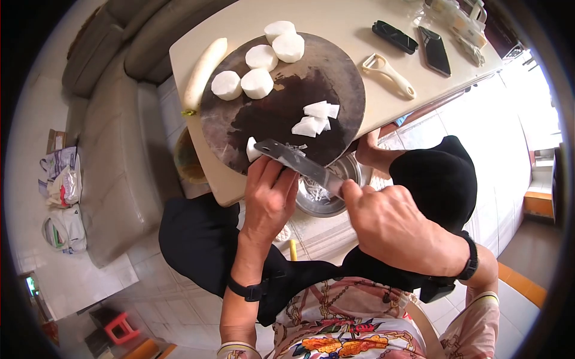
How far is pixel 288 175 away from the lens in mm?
254

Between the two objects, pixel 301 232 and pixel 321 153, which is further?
pixel 301 232

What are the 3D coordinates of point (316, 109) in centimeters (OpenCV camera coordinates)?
(4.7, -12.5, 26.7)

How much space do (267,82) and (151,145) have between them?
0.810 metres

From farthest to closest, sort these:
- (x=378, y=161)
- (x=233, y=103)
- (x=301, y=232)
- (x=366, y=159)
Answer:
(x=301, y=232) > (x=366, y=159) > (x=378, y=161) > (x=233, y=103)

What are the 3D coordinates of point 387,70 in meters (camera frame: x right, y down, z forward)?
(0.199, -0.234, 0.264)

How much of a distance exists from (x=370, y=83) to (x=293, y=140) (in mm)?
206

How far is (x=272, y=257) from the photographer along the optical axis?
1.387 ft

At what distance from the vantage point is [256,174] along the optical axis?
0.838 ft

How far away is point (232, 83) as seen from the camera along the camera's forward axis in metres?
0.269

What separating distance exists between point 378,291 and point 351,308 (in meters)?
0.062

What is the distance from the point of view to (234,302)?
0.883 ft

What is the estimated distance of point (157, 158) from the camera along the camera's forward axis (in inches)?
30.02

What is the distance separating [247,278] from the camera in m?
0.271

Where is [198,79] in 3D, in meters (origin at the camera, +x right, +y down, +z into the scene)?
(-0.183, -0.228, 0.301)

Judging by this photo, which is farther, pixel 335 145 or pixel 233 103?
pixel 233 103

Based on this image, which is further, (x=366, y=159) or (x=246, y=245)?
(x=366, y=159)

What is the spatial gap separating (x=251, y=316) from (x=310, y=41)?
21.04 inches

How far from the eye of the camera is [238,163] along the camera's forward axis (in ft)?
0.995

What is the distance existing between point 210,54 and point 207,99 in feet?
0.389

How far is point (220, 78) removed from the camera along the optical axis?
10.84 inches

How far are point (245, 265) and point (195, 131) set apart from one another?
30.4cm

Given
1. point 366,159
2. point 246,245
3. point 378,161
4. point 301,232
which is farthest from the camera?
point 301,232
